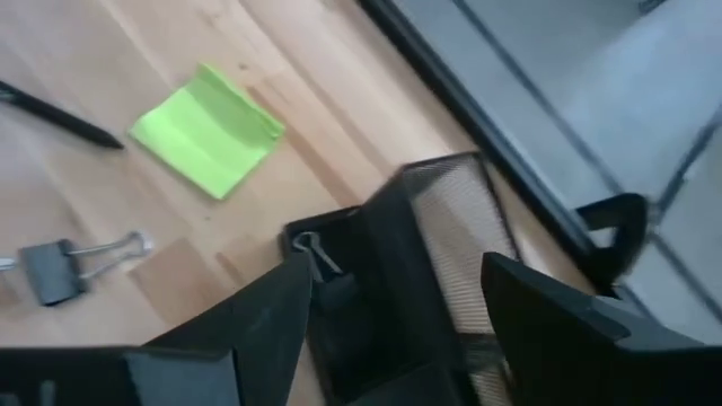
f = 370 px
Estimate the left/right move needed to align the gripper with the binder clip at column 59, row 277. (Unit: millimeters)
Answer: Left: 180 millimeters
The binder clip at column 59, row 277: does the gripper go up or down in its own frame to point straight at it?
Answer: Down
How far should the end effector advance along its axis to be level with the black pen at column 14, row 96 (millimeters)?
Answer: 126 millimeters
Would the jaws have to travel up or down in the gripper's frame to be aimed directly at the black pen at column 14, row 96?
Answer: Up
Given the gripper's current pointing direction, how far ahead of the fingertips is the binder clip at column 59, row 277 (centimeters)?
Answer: 7.5 centimeters
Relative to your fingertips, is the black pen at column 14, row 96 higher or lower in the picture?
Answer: Higher
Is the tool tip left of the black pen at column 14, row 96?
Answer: No
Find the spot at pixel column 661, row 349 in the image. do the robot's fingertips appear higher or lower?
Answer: Higher
